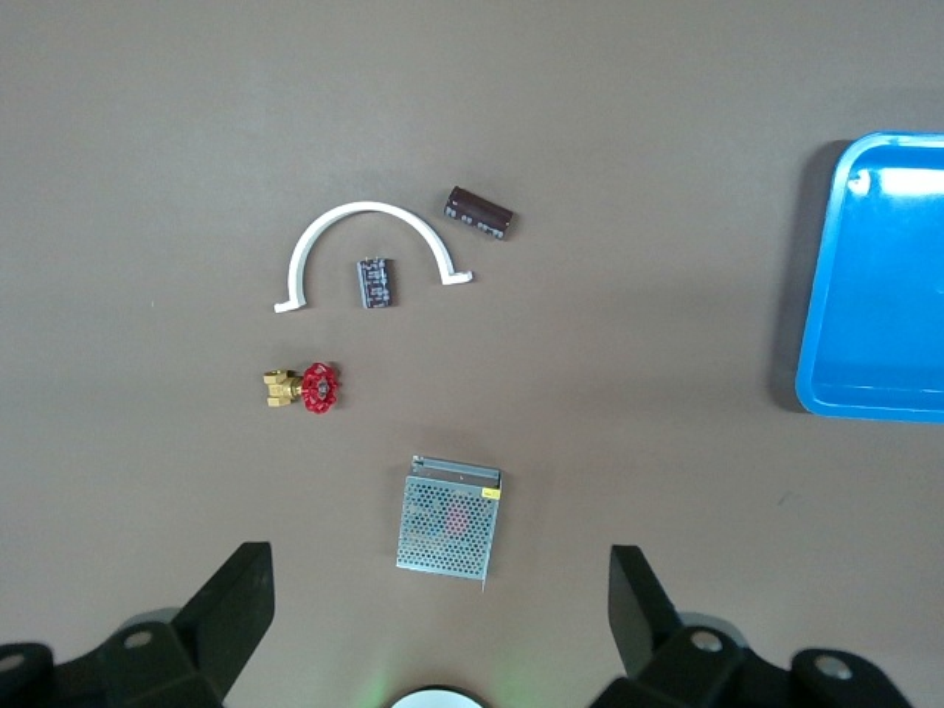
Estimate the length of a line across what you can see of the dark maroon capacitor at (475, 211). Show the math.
Actual size ≈ 6.1 cm
Edge pixels: (449, 199), (508, 226)
Apparent size = sqrt((508 - 449)^2 + (226 - 199)^2) = 65 px
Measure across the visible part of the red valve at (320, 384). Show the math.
Actual size ≈ 5.1 cm
Edge pixels: (320, 363), (320, 413)
Apparent size = 413 - 363 = 50 px
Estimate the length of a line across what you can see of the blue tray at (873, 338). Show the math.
Actual size ≈ 26.0 cm
Edge pixels: (870, 136), (870, 418)
Apparent size = 418 - 136 = 282 px
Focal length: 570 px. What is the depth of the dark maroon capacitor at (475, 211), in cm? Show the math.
Distance from the camera = focal length * actual size / apparent size = 570 * 6.1 / 65 = 53.5 cm
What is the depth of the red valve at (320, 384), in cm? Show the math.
Distance from the camera = focal length * actual size / apparent size = 570 * 5.1 / 50 = 58.1 cm
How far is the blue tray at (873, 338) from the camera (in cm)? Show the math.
Distance from the camera = focal length * actual size / apparent size = 570 * 26.0 / 282 = 52.6 cm
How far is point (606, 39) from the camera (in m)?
0.520
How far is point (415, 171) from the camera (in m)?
0.557
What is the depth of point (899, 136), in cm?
49.5
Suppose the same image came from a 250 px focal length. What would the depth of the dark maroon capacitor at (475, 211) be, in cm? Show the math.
Distance from the camera = focal length * actual size / apparent size = 250 * 6.1 / 65 = 23.5 cm
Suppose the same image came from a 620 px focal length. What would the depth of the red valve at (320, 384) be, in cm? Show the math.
Distance from the camera = focal length * actual size / apparent size = 620 * 5.1 / 50 = 63.2 cm
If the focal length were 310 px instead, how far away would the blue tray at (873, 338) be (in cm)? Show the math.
Distance from the camera = focal length * actual size / apparent size = 310 * 26.0 / 282 = 28.6 cm
